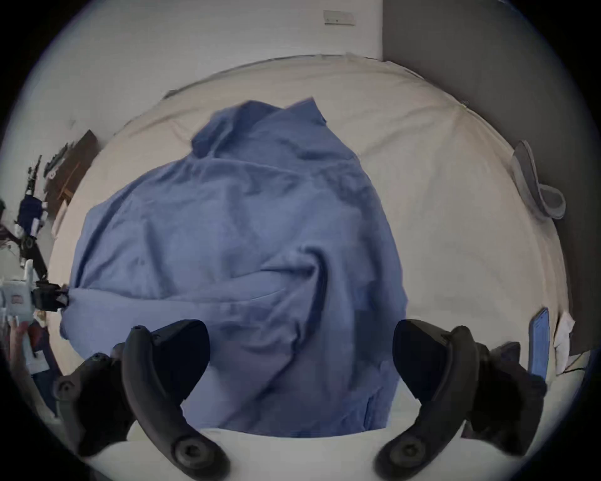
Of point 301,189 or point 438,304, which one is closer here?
point 438,304

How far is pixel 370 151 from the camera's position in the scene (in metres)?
0.187

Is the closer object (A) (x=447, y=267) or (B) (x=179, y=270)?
(A) (x=447, y=267)

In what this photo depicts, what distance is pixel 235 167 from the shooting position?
180 millimetres

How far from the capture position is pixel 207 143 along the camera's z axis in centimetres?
18.2

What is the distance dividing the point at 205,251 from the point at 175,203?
97 millimetres

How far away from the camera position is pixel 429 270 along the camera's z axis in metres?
0.124

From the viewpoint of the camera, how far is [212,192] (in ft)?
0.580

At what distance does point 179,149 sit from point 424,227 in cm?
38.7

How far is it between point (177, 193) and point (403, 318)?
0.914 ft

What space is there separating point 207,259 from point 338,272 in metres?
0.111

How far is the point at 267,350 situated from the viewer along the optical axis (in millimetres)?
136

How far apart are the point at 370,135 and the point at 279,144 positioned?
123 mm

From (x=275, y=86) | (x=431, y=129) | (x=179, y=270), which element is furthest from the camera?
(x=275, y=86)

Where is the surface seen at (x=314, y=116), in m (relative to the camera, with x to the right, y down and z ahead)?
(0.019, -0.170, 0.206)

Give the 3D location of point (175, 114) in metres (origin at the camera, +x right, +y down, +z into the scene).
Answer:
(-0.390, -0.396, 0.370)

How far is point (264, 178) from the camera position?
0.574 feet

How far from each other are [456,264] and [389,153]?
0.482 feet

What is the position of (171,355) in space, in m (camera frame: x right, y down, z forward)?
(-0.080, 0.071, 0.076)

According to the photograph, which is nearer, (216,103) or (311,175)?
(311,175)

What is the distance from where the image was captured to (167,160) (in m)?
0.239

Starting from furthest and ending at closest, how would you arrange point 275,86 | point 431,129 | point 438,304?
point 275,86, point 431,129, point 438,304

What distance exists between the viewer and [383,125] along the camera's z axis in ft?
0.696
